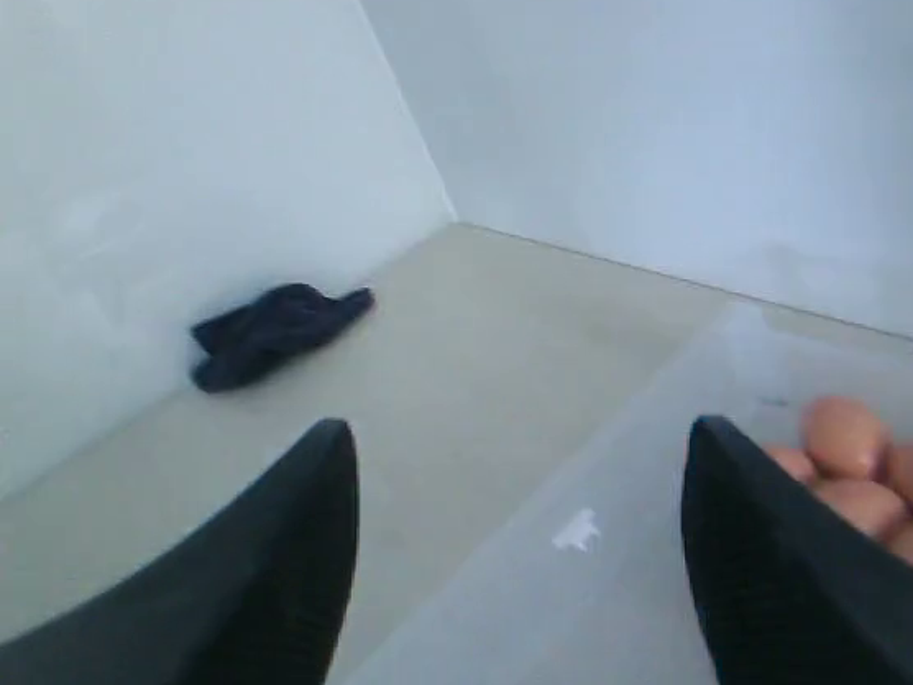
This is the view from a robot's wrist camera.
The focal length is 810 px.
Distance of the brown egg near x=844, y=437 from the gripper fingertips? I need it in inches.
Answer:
13.4 inches
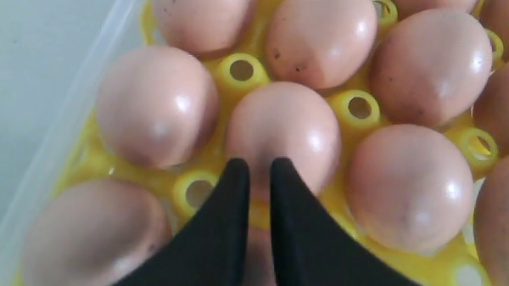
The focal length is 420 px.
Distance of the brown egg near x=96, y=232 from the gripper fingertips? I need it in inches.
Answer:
2.0 inches
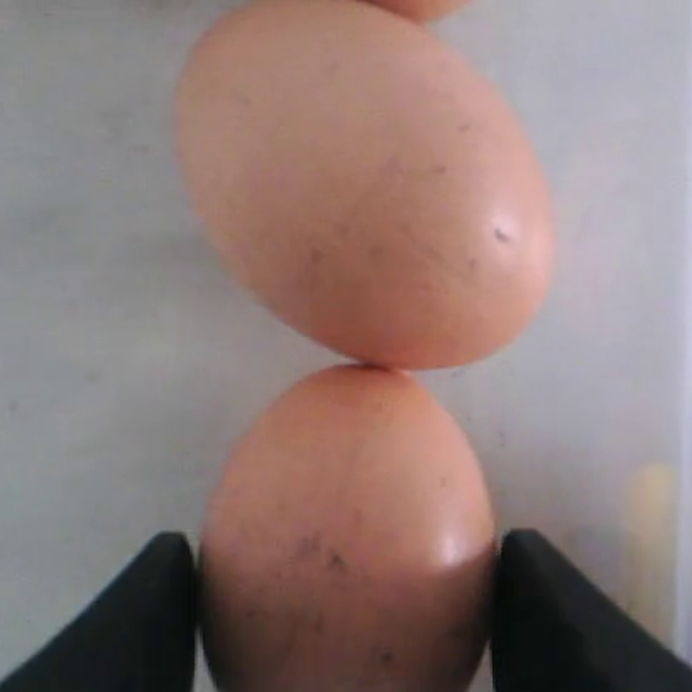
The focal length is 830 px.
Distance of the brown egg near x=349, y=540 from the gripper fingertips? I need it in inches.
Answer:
1.0 inches
